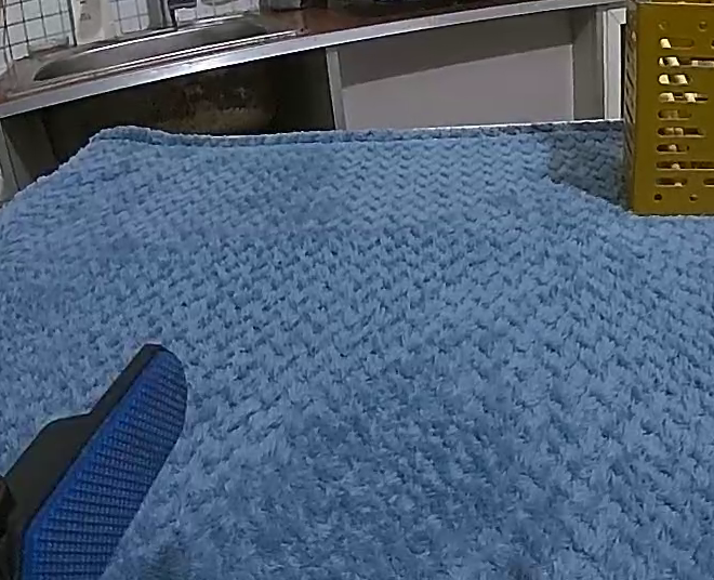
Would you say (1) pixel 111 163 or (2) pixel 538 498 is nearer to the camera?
(2) pixel 538 498

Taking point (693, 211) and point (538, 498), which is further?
point (693, 211)

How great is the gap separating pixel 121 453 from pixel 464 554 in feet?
0.436

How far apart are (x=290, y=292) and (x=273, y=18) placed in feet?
3.638

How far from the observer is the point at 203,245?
0.403 metres

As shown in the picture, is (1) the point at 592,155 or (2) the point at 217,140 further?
(2) the point at 217,140

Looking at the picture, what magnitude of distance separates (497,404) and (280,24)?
1080 mm

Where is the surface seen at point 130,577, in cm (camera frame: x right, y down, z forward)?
(-7.7, 9.7, 20.0)

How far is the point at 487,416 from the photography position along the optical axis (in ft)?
0.821

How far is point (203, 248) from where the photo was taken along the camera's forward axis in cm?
39.7

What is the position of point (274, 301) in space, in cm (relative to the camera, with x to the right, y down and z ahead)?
(-4.2, 0.6, 33.8)

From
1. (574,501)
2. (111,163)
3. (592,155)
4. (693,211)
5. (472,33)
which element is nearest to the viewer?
(574,501)

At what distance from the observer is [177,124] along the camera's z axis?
1.085m

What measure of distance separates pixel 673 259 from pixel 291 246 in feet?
0.700

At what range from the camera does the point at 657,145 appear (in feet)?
1.144

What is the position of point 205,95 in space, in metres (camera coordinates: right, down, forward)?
(-0.264, -0.318, 1.082)

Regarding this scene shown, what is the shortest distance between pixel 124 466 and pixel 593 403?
193 millimetres

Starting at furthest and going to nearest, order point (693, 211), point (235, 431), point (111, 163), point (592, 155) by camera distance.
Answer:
point (111, 163) → point (592, 155) → point (693, 211) → point (235, 431)

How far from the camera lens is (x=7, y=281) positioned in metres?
0.375

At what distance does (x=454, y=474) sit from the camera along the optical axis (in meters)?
0.227

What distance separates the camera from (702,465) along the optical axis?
20.5 cm

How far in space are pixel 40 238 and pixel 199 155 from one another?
0.170m

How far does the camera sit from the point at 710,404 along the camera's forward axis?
0.751 ft
